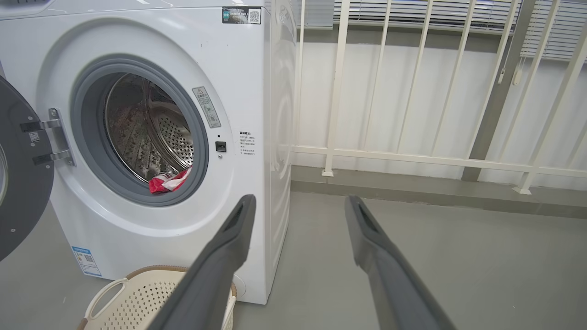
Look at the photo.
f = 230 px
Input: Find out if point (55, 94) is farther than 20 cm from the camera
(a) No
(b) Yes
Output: (b) Yes
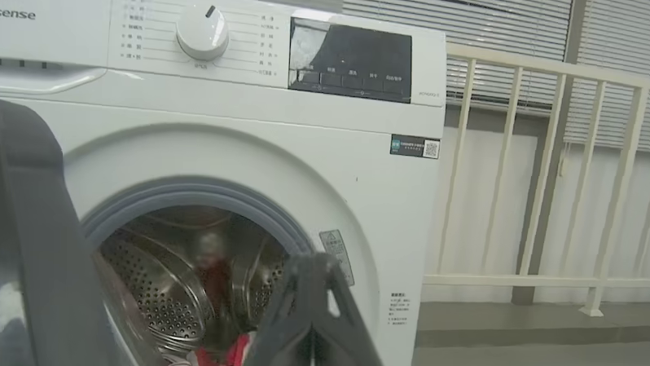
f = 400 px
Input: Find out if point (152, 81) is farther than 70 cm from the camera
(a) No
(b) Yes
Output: (a) No
